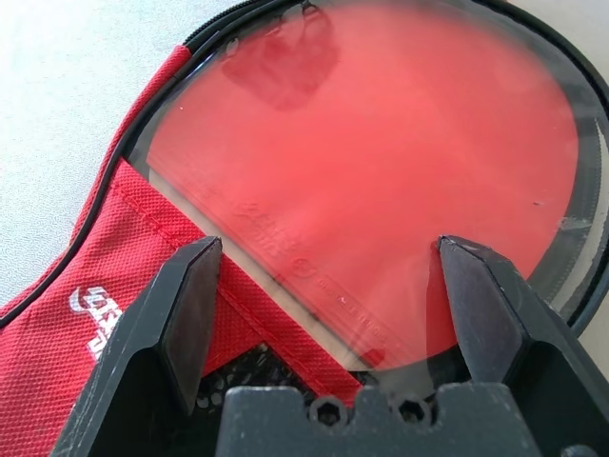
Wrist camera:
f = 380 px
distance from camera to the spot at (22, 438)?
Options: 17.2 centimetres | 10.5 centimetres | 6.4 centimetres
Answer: 10.5 centimetres
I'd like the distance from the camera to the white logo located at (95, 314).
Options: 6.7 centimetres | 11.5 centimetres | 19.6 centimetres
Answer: 11.5 centimetres
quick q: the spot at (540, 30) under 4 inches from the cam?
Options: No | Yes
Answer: No
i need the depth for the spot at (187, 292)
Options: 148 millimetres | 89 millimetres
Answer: 89 millimetres
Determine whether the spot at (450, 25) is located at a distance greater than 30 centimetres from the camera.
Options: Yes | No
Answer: No
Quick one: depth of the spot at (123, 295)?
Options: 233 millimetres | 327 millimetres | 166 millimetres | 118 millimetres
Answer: 118 millimetres
